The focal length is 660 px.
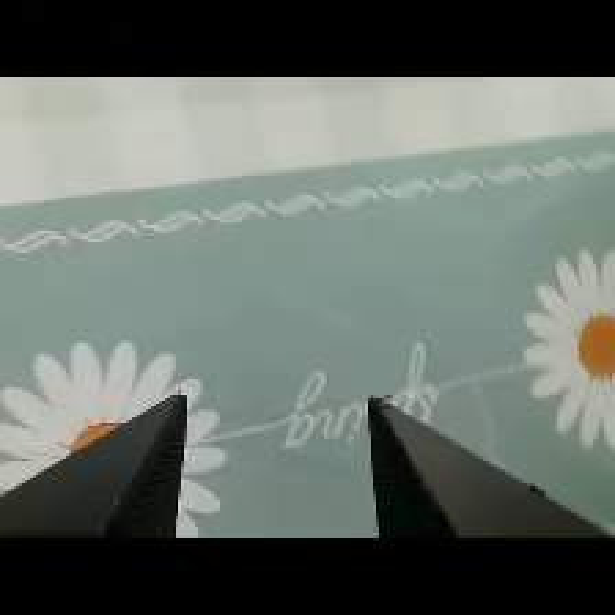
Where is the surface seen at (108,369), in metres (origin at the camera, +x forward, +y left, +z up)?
(0.328, 0.088, -0.025)

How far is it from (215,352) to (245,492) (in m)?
0.076

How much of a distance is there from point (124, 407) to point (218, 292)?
0.075 m

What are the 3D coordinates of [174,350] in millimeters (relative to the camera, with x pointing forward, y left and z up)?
(338, 57, -16)

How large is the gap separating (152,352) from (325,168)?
0.454ft

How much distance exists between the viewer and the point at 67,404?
12.65 inches

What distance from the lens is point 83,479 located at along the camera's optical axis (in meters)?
0.083

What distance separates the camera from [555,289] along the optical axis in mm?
412

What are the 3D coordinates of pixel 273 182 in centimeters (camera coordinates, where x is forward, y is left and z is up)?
(35.7, 0.7, 7.3)

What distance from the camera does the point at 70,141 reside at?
324 millimetres

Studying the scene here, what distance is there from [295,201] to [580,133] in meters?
0.200

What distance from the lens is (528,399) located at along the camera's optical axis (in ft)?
1.326

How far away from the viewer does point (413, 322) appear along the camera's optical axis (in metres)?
0.381

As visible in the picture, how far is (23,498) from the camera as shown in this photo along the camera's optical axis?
77mm

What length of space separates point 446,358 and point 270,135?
0.532 ft

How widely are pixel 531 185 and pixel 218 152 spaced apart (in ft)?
0.646

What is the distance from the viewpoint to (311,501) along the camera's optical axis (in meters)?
0.359

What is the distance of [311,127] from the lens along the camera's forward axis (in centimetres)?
36.4
